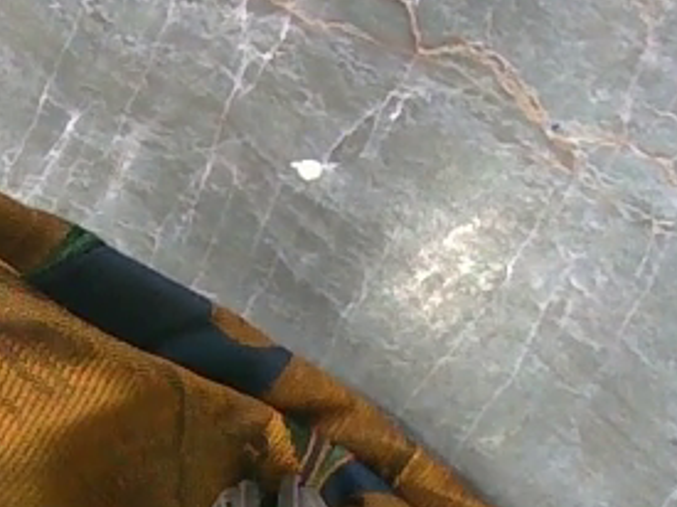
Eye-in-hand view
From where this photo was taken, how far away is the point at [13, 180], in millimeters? The estimated depth of the point at [13, 180] from the camera is 191 mm.
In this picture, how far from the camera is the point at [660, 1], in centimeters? From where the picture was taken, the point at [660, 1] is about 17 cm away.
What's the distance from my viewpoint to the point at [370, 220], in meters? The point at [370, 220] sits 0.17 m from the camera.
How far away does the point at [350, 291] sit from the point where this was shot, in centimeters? The distance between the lens and the point at [350, 291] is 17 cm.
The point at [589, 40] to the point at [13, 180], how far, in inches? The estimated distance from the point at [13, 180] to the point at [589, 40] is 4 in.
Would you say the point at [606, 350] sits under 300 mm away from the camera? Yes
